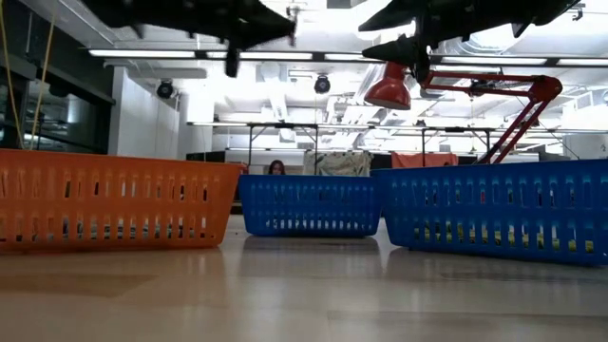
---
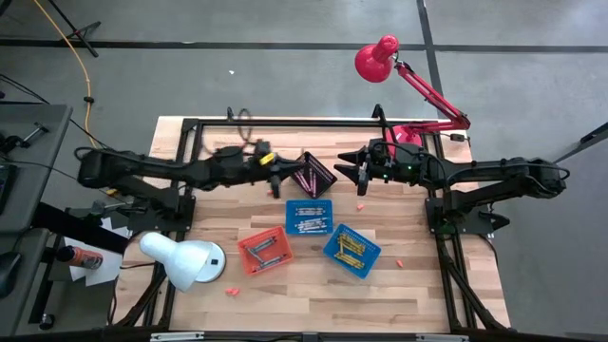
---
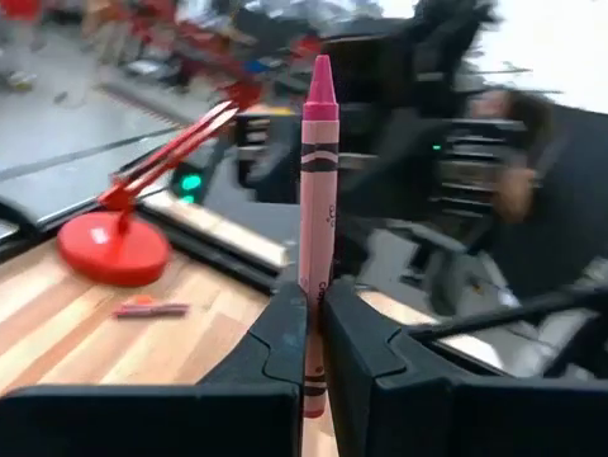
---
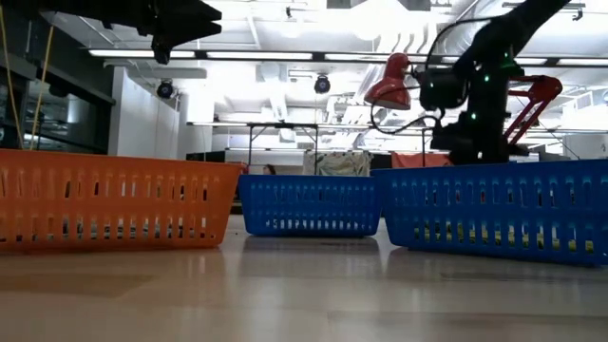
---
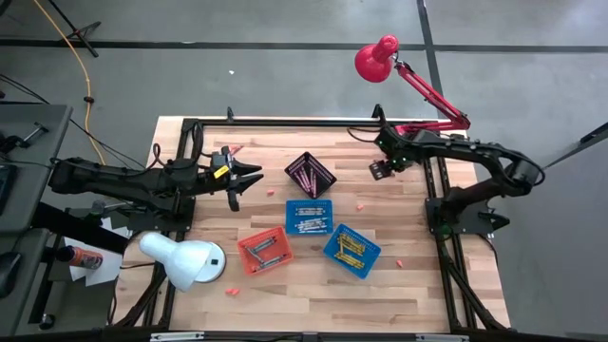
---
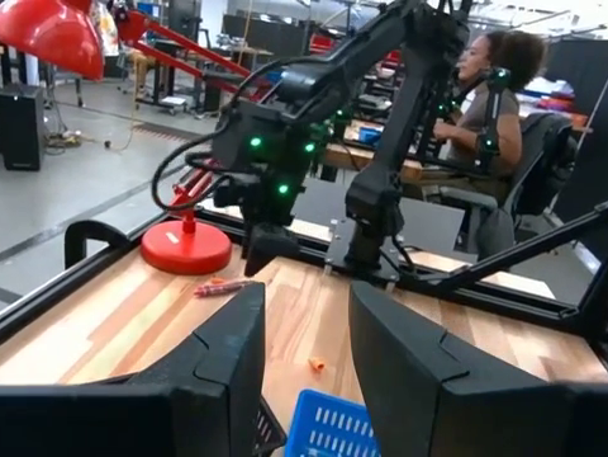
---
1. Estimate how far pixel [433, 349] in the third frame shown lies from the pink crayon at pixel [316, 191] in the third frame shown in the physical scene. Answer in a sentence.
Taking depth into account, the pink crayon at pixel [316, 191] in the third frame shown and pixel [433, 349] in the third frame shown are 63.8 centimeters apart.
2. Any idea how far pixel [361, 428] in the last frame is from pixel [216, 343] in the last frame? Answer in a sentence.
Measured point to point, pixel [361, 428] in the last frame and pixel [216, 343] in the last frame are 35.3 centimeters apart.
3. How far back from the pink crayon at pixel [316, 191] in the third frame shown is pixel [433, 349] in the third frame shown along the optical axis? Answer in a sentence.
With the pink crayon at pixel [316, 191] in the third frame shown set to zero depth, pixel [433, 349] in the third frame shown sits at 57.1 centimeters.
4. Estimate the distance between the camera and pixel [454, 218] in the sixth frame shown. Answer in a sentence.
The camera depth at pixel [454, 218] in the sixth frame shown is 168.9 centimeters.
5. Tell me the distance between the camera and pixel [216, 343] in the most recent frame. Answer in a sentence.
Pixel [216, 343] in the most recent frame lies at roughly 7.0 centimeters from the camera.
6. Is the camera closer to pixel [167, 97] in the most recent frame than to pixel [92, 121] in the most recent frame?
nope
